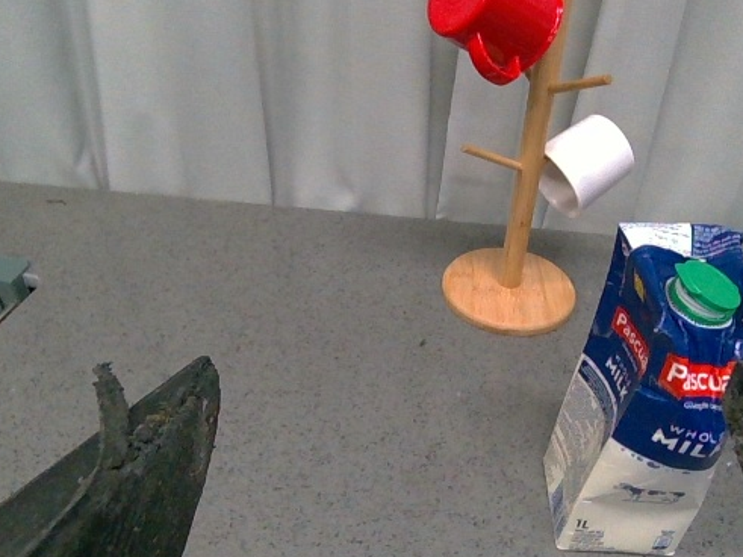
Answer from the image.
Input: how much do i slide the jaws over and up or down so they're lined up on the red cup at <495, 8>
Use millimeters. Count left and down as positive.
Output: (-47, -18)
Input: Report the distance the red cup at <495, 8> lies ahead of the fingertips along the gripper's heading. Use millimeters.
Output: 352
